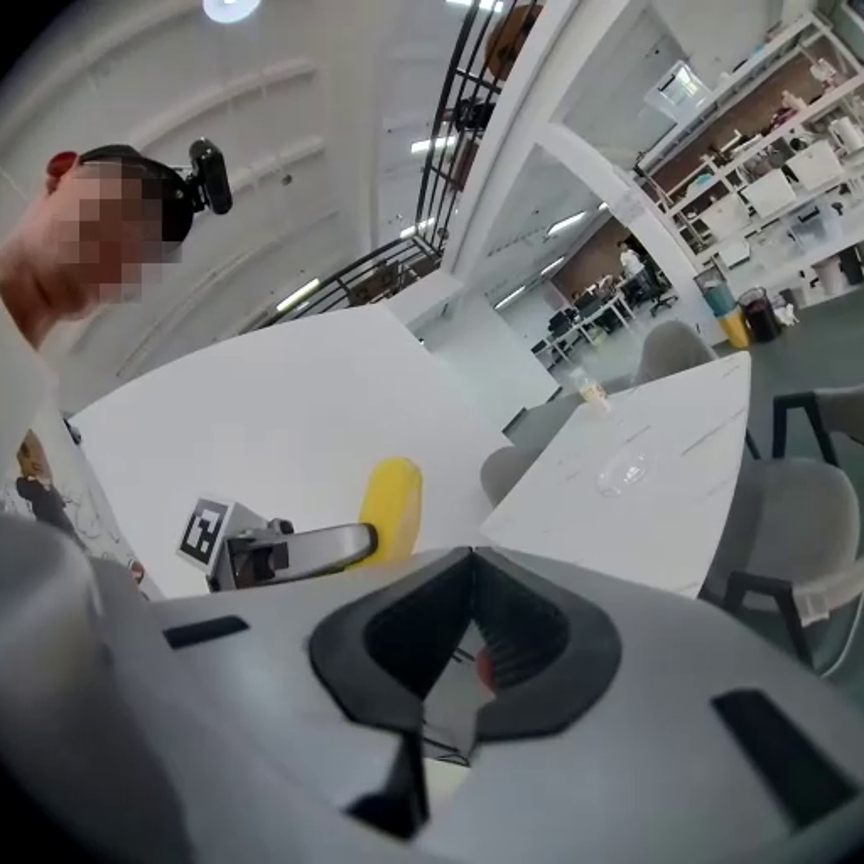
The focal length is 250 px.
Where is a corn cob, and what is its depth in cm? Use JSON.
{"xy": [390, 505], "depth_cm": 19.1}
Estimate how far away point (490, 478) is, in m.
1.19
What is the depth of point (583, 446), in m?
0.80
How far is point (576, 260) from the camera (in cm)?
496.8
